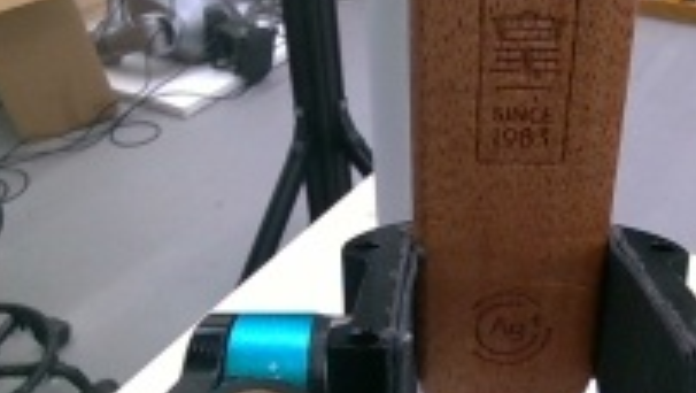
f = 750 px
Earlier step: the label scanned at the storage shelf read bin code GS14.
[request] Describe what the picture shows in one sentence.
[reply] A brown speckled piece with engraved markings stands between black gripper jaws near a white surface, with a black stand, cables and a cardboard box on the grey floor behind.
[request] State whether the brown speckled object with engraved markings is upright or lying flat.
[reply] Upright
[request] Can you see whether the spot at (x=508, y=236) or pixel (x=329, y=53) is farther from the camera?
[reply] pixel (x=329, y=53)
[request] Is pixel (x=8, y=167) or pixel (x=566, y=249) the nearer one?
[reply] pixel (x=566, y=249)
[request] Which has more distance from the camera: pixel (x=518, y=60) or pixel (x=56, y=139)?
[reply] pixel (x=56, y=139)
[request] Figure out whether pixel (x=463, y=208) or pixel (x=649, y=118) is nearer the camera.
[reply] pixel (x=463, y=208)
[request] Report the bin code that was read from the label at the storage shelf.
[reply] The bin code read at the storage shelf was GS14.
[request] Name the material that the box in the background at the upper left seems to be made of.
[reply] Brown cardboard
